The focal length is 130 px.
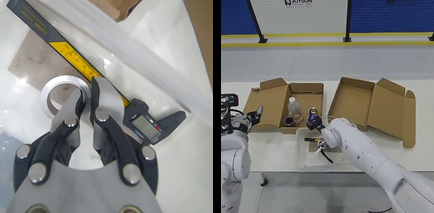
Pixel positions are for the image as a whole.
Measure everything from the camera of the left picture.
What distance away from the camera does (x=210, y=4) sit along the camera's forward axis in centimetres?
9.3

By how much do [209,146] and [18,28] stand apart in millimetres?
315

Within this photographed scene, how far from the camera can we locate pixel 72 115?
9.1 centimetres

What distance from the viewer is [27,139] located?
0.178 metres

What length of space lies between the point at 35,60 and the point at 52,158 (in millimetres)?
107

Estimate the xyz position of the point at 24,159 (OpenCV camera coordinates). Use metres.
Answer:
(-0.044, 0.029, 0.064)

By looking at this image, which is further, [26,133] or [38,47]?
[26,133]

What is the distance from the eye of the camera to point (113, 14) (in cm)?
5.7

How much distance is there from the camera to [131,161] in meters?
0.068

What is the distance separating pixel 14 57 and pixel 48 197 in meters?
0.136

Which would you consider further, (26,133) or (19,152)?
(26,133)

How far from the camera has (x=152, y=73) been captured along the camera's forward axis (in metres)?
0.148

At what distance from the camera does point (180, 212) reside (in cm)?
34.7

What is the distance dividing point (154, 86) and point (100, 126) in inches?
3.98

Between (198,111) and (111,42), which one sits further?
(198,111)

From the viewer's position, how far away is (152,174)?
0.230 feet

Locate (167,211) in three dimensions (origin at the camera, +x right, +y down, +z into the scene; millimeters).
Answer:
(145, 249, 332)
